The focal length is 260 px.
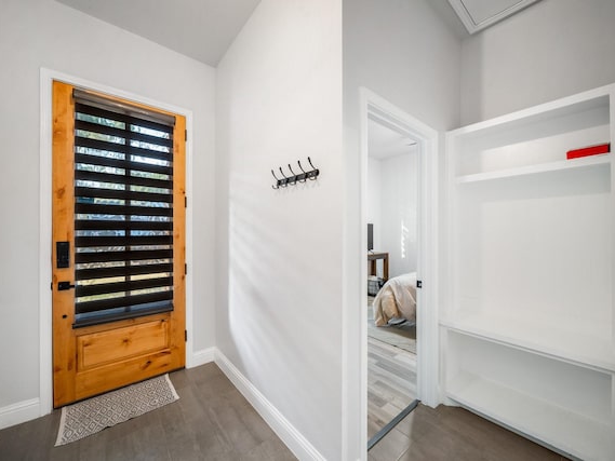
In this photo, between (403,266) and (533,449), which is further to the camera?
(403,266)

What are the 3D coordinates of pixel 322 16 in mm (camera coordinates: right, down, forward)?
(78, -1126, 1349)

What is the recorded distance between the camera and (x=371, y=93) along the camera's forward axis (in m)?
1.41

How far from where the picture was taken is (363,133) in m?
1.35

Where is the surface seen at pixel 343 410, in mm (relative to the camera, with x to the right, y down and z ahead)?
(172, 876, 1249)

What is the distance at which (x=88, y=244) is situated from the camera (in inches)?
75.6

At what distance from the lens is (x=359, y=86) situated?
1.35 meters

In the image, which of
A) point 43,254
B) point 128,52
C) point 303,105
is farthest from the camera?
point 128,52

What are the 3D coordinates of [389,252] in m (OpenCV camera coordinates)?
(1.86, 0.49, 5.84)

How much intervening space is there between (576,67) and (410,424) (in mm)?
2561

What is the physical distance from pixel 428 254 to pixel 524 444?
1263mm

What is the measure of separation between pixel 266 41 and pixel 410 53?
1.00 metres

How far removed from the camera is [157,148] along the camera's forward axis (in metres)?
2.24

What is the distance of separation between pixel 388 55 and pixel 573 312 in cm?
197

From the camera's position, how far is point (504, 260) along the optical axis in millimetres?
1901

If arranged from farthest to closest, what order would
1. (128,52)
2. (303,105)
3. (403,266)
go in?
(403,266)
(128,52)
(303,105)

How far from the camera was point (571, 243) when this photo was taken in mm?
1648

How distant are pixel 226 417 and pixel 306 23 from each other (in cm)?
259

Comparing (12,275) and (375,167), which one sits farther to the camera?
(375,167)

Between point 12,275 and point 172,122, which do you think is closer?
point 12,275

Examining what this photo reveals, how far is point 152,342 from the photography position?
7.36 ft

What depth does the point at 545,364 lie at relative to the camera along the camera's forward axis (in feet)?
5.76

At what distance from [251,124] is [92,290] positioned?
1.77 metres
